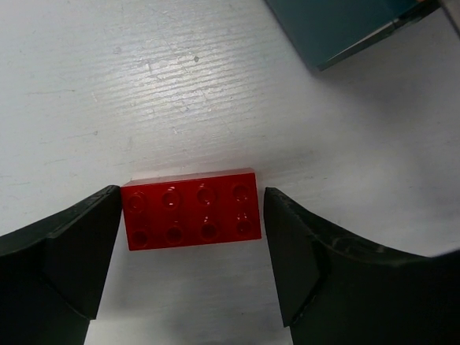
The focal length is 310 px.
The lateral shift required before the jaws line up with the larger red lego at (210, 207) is 0.009 m right.
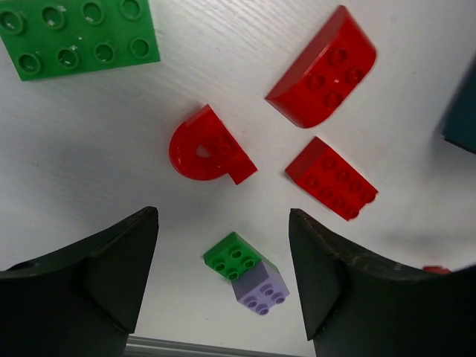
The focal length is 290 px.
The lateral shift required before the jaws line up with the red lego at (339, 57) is 0.062 m right.
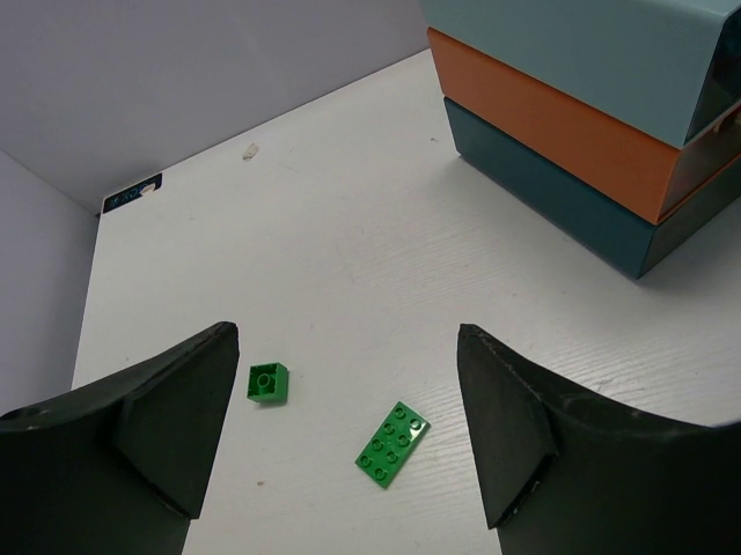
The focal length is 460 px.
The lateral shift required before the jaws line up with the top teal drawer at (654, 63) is 0.146 m right.
